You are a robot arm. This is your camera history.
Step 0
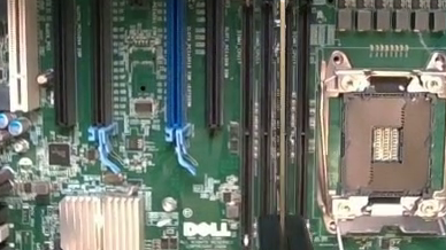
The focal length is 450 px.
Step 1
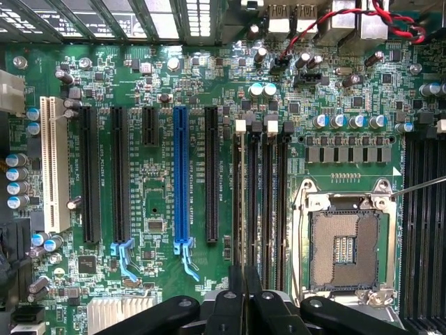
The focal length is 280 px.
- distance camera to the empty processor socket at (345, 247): 199 millimeters.
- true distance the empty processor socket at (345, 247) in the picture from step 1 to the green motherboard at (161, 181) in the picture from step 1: 141 millimeters.
